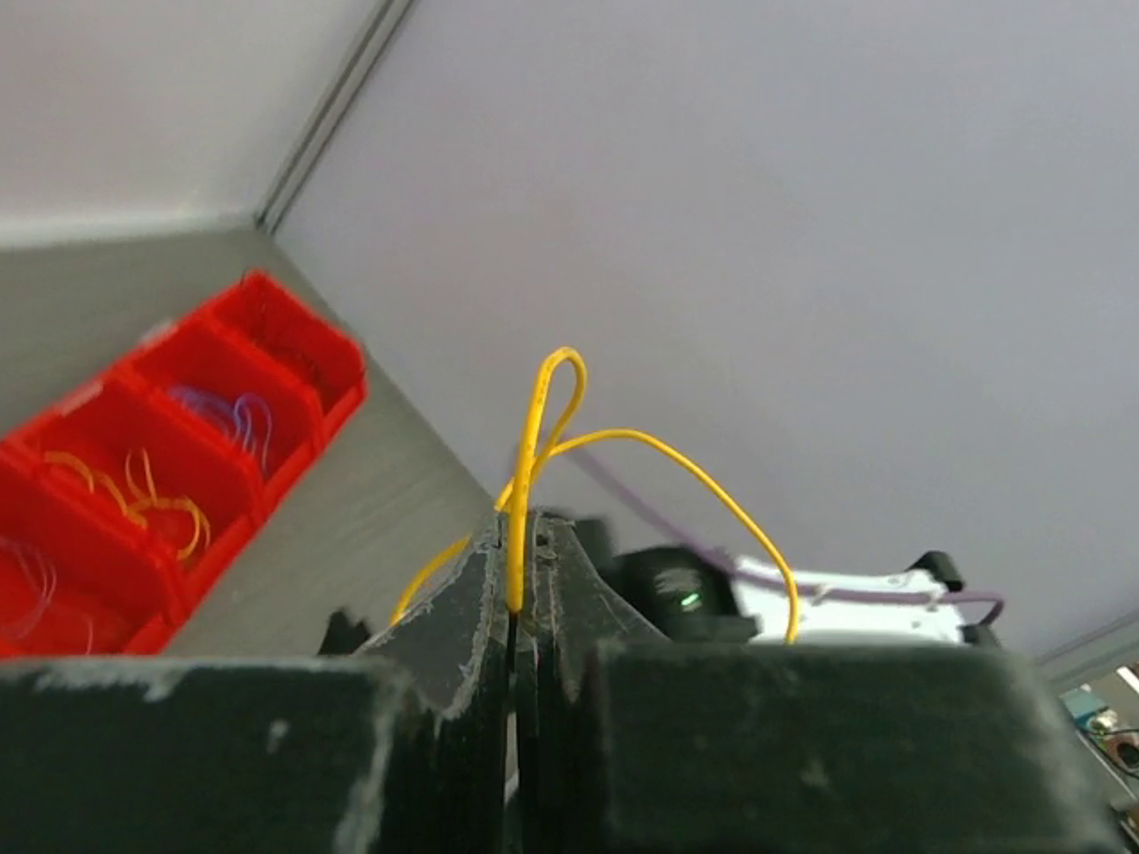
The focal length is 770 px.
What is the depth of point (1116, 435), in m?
0.70
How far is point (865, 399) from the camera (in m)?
0.79
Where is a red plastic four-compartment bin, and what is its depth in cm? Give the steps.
Pixel: (56, 555)
Edge pixels: (51, 408), (192, 611)
Apparent size = sqrt((192 - 51)^2 + (611 - 408)^2) = 247 px
Actual size ≈ 18.7 cm
Depth = focal length * actual size / apparent size = 770 * 18.7 / 247 = 58.3 cm
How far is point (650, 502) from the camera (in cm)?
91.1
